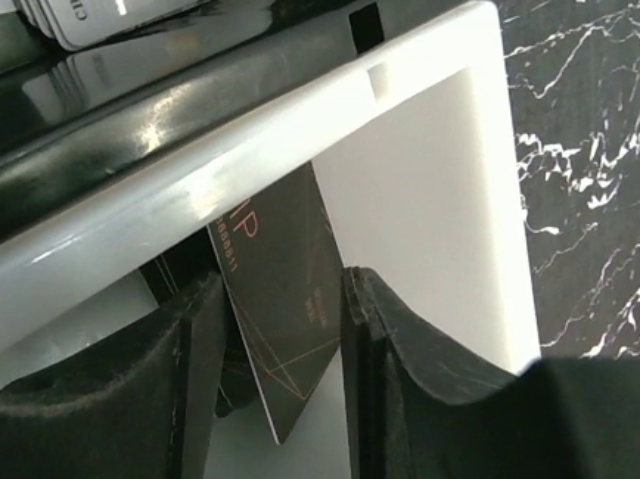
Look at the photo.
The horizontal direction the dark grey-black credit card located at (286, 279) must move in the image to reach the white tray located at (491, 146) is right.
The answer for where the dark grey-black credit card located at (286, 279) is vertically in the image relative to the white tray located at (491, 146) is down.
